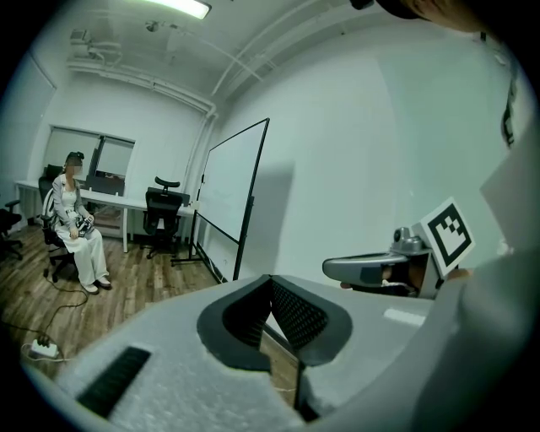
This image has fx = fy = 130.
- distance camera to the point at [232, 226]: 89.8 centimeters
- distance camera to the point at [230, 116]: 229.9 centimeters
- distance camera to the point at [206, 240]: 209.1 centimeters
- distance camera to the point at [192, 156]: 224.8 centimeters
